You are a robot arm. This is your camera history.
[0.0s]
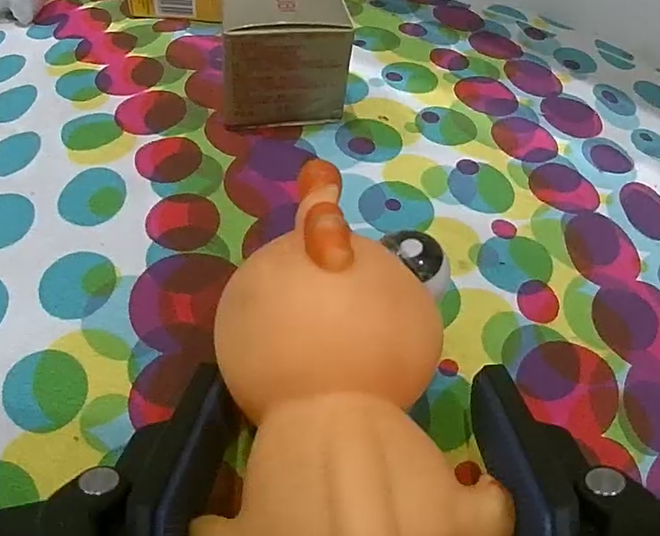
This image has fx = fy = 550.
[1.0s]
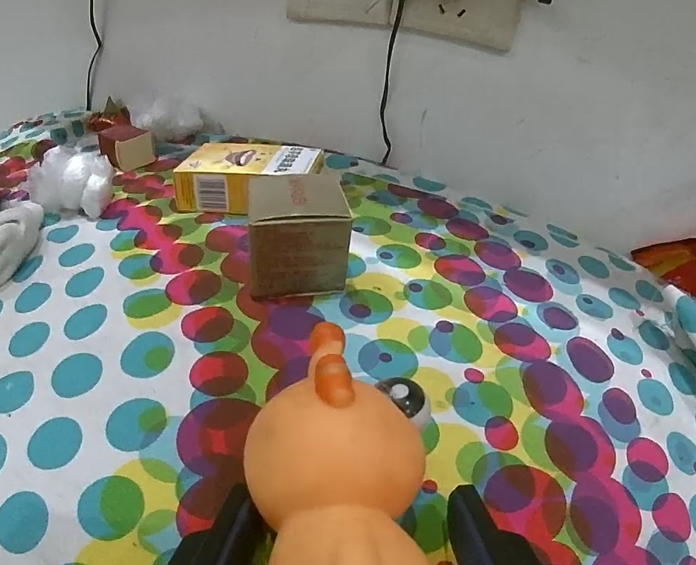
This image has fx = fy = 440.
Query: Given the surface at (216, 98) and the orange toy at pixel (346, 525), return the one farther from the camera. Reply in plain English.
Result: The surface at (216, 98), it's more distant.
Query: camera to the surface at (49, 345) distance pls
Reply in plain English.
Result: 6.5 in from the camera.
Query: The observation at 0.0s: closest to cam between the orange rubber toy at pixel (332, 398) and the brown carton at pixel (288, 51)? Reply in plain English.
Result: The orange rubber toy is in front.
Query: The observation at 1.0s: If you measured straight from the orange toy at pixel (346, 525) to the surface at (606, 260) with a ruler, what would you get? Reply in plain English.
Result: That's roughly 10.8 in.
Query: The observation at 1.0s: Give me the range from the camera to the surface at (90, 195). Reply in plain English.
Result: The surface at (90, 195) sits about 9.8 in away.
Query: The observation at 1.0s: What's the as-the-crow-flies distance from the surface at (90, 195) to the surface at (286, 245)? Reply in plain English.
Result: Estimated: 6.5 in.
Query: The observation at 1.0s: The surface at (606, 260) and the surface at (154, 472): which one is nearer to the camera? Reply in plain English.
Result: Closer: the surface at (154, 472)
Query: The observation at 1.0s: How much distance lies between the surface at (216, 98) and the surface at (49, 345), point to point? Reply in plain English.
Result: Straight line: 11.4 in.
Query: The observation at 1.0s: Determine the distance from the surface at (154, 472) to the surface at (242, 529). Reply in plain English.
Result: Looks like 2.2 in.
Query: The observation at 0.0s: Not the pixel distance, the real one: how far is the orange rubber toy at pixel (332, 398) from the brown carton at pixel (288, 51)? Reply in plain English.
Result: Around 4.8 in, point to point.
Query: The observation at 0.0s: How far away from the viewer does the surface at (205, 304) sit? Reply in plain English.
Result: Somewhere near 5.8 in.
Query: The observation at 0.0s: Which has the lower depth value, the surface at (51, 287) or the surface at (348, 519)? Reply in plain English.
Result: The closer one is the surface at (348, 519).
